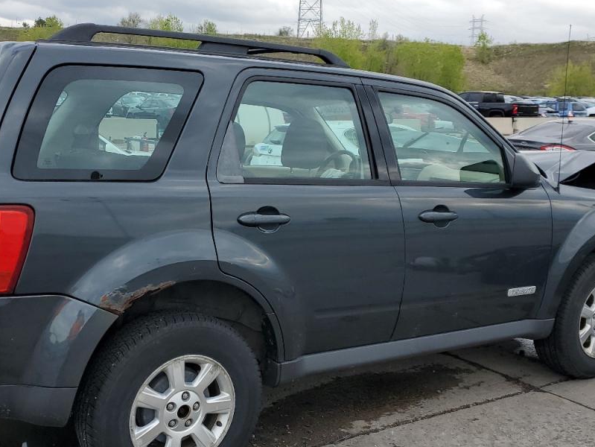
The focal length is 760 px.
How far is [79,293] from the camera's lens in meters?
2.78

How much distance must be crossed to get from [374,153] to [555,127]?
11895 mm

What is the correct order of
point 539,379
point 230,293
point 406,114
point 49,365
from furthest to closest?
point 539,379
point 406,114
point 230,293
point 49,365

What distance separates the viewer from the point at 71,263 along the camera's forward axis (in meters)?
2.78

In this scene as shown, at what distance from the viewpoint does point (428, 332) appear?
3.96 metres

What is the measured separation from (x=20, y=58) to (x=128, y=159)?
0.55m

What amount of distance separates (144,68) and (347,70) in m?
1.14

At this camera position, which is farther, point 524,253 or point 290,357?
point 524,253

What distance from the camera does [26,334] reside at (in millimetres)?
2729

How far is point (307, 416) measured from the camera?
4058mm

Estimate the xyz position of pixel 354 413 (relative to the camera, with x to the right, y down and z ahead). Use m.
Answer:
(0.31, 1.03, 4.12)

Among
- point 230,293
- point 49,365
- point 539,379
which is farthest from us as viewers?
point 539,379

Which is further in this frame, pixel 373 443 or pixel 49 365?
pixel 373 443

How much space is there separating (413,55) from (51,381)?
74.3 metres

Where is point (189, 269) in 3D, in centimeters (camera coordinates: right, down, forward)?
(-43, 18, 300)

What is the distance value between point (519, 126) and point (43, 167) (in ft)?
93.0

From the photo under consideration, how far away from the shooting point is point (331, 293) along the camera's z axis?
3494mm

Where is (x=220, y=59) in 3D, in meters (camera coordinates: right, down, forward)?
(-0.34, -0.71, 3.36)

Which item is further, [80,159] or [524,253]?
[524,253]

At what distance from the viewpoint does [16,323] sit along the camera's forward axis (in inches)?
107

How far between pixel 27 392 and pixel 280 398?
5.97 ft

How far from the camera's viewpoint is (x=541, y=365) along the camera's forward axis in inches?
201

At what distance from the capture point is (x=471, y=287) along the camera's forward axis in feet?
13.3
